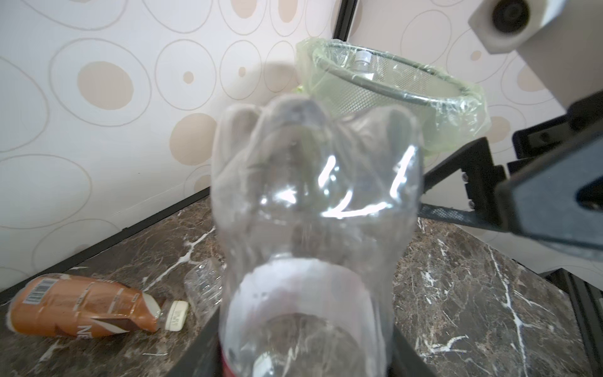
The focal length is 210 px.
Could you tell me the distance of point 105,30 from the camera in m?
0.252

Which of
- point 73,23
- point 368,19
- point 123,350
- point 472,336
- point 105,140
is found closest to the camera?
point 73,23

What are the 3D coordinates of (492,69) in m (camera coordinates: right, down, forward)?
(0.408, -0.235, 0.445)

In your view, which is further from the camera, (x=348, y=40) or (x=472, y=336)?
(x=348, y=40)

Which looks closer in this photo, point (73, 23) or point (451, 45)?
point (73, 23)

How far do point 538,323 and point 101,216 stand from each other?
2.615 ft

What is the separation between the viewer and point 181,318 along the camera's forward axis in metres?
0.269

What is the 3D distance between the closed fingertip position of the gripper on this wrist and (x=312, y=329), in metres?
0.031

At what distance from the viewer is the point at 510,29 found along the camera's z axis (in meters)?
0.119

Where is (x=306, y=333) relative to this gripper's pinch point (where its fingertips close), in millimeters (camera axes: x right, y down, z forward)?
(3, -9, -29)

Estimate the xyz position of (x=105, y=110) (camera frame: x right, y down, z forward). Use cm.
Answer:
(-26.7, -10.0, 29.0)

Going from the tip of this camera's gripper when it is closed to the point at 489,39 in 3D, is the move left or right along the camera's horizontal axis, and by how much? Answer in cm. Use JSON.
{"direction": "right", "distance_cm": 11.7}

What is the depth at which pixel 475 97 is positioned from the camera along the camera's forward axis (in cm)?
28.5

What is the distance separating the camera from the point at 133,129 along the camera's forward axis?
328 mm

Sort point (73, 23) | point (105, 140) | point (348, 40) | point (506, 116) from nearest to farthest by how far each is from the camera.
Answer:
point (73, 23) < point (105, 140) < point (506, 116) < point (348, 40)

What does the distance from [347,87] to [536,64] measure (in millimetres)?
166

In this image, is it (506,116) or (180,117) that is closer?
(180,117)

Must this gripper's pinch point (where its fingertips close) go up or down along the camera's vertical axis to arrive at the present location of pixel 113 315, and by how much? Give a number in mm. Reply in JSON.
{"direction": "down", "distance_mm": 85}

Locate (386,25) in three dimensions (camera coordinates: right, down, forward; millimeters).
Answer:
(218, -380, 527)

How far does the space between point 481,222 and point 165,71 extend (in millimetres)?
423

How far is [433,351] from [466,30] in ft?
1.895

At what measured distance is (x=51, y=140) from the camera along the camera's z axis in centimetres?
26.4

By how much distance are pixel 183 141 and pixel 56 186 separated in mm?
181

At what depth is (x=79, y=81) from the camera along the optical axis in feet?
0.841

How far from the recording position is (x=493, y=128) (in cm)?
48.0

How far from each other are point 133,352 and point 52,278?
0.123 meters

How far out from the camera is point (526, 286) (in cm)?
44.4
